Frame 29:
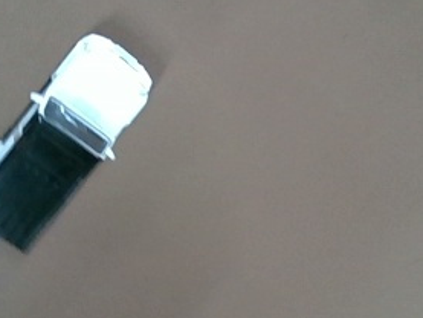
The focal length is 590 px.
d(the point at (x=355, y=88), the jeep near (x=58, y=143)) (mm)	187
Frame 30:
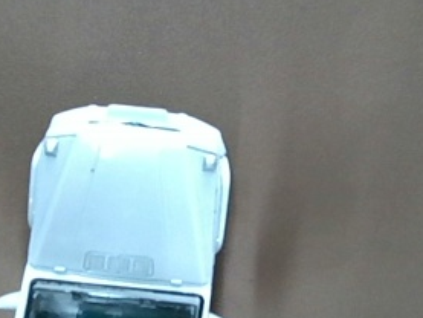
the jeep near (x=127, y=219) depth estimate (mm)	136
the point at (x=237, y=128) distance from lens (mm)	166
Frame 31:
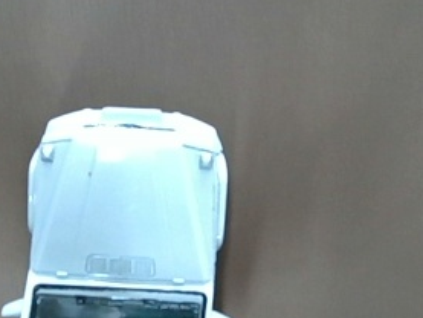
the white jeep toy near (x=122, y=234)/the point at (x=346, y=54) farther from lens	point at (x=346, y=54)
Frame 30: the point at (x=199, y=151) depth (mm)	140
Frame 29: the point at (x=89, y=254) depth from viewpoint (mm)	378
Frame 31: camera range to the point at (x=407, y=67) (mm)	167
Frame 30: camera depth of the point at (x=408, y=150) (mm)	170
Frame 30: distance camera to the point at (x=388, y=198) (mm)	171
